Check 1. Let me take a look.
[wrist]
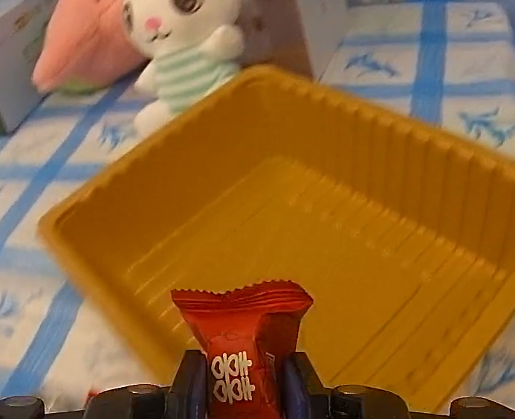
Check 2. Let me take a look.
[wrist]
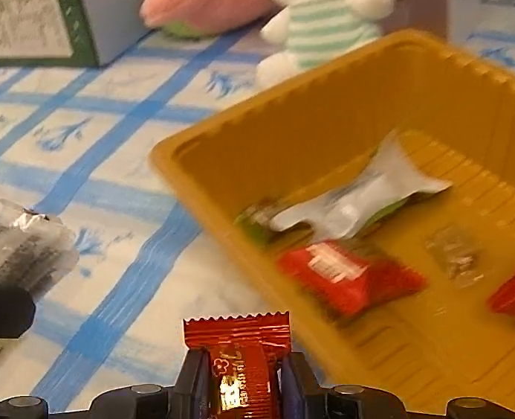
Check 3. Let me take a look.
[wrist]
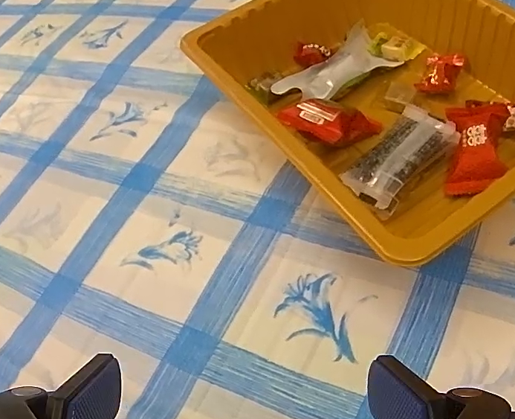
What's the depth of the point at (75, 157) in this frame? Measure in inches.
Around 18.5 in.

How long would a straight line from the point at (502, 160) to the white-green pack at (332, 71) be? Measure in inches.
Around 5.8 in.

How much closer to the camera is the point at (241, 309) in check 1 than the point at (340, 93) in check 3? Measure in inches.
11.3 in.

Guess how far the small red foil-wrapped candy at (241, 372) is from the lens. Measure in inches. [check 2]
Around 5.5 in.

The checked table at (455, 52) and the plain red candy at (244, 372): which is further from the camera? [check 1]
The checked table.

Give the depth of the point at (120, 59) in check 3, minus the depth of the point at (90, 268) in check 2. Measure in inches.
7.9 in.

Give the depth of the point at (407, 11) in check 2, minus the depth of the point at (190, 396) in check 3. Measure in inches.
5.9 in.

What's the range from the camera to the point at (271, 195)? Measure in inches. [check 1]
Around 16.3 in.

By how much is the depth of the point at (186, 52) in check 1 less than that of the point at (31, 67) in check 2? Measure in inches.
7.0 in.

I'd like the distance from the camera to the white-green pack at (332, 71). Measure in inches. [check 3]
Around 16.7 in.

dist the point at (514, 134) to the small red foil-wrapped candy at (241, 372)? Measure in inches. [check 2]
Around 10.2 in.

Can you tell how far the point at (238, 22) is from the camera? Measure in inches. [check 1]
Around 20.0 in.

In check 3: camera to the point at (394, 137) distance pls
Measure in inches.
Around 14.6 in.

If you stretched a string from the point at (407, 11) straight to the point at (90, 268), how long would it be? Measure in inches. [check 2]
Around 13.4 in.

